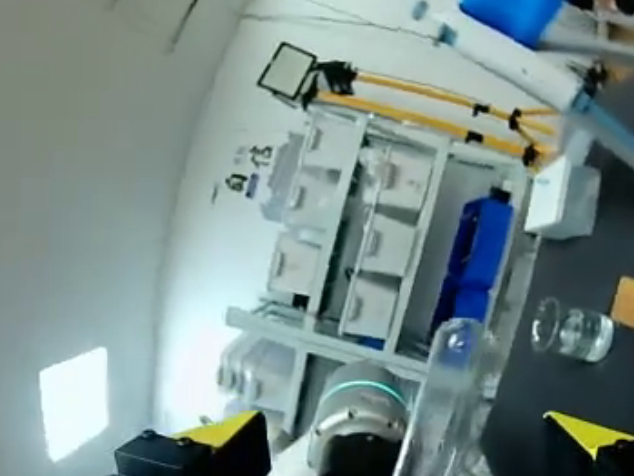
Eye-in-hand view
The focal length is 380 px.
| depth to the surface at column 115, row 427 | 230.4 cm |
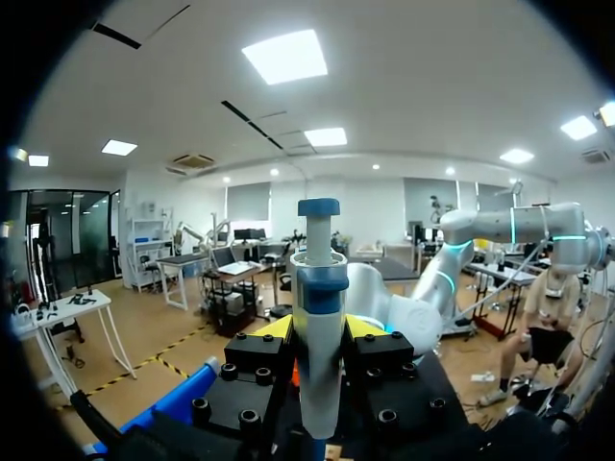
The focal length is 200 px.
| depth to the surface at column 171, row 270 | 364.5 cm |
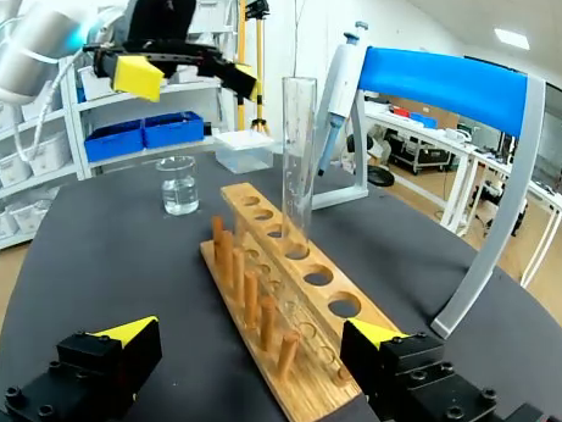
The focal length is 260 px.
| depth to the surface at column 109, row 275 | 26.3 cm |
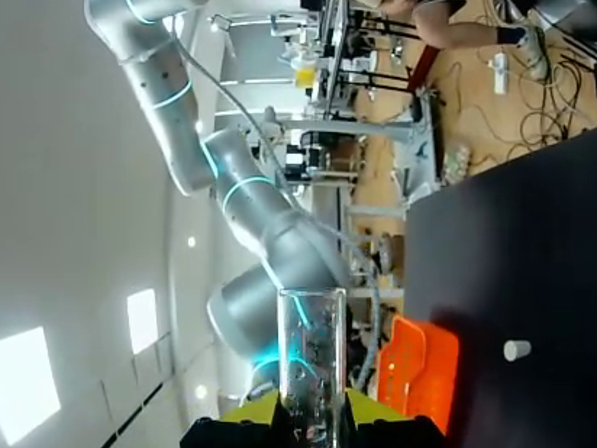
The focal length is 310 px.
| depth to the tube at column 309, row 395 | 12.0 cm |
